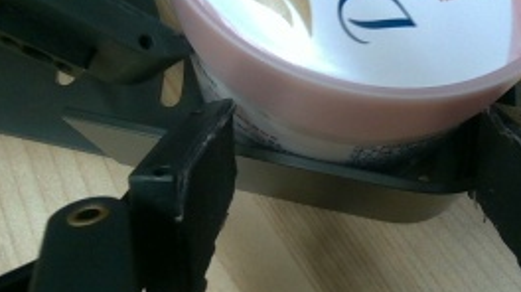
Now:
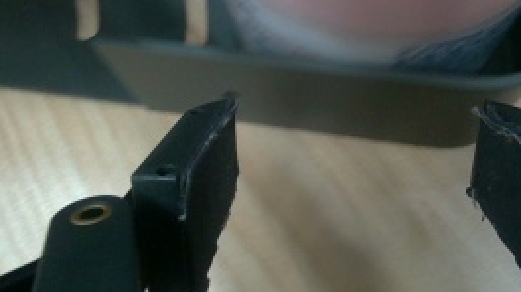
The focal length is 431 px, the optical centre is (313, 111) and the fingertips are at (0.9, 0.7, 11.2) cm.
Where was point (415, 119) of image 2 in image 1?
[372, 202]
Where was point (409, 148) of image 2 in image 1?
[368, 219]
